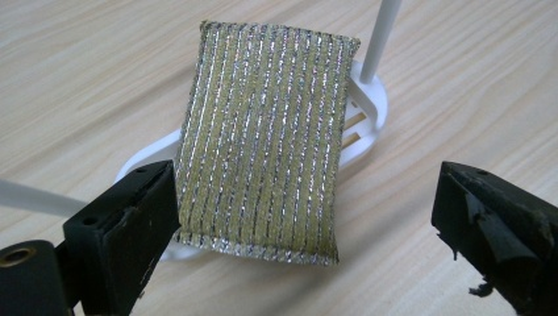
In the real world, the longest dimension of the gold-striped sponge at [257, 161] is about 126 mm.
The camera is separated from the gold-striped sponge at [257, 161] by 149 mm.
